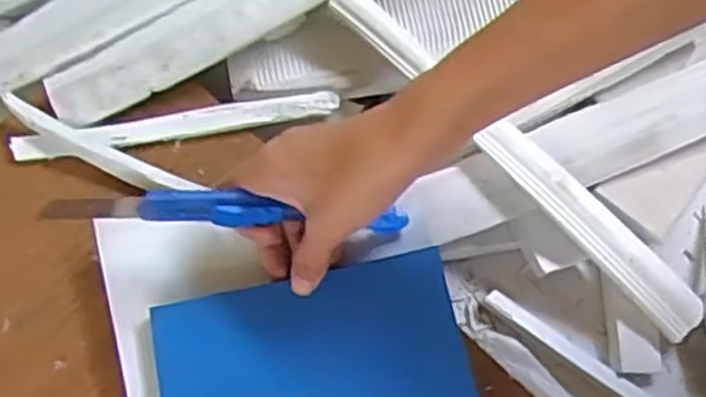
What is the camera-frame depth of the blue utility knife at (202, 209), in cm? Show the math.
Opposite edges: (52, 200), (410, 221)
Physical size across the view: about 17.7 cm
Size in pixels = sqrt((410 - 52)^2 + (221 - 200)^2) = 359 px
Focal length: about 800 px
Distance from the camera = focal length * physical size / size in pixels = 800 * 17.7 / 359 = 39.4 cm
